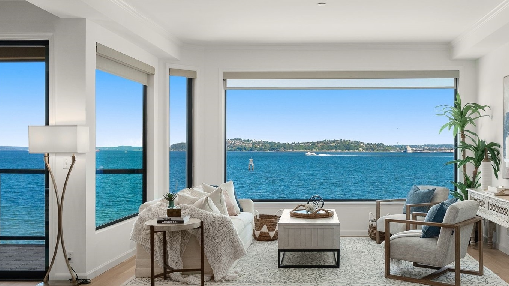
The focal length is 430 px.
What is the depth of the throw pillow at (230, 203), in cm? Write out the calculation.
Edge pixels: (225, 189), (232, 216)
True span ~ 36.1 cm
Span in pixels = sqrt((232 - 225)**2 + (216 - 189)**2) = 28 px
Depth = focal length * true span / span in pixels = 430 * 36.1 / 28 = 554.4 cm
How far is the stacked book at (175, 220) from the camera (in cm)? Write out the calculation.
Edge pixels: (157, 221), (189, 219)
True span ~ 30.0 cm
Span in pixels = sqrt((189 - 157)**2 + (221 - 219)**2) = 32 px
Depth = focal length * true span / span in pixels = 430 * 30.0 / 32 = 403.1 cm
